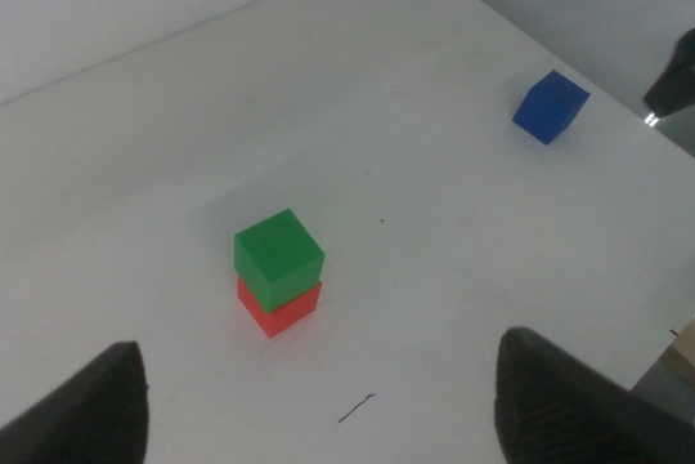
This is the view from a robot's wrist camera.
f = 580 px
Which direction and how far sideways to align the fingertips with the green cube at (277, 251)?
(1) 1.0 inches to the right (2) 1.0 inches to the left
2
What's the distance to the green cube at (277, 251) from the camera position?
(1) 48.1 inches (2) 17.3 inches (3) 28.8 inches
2
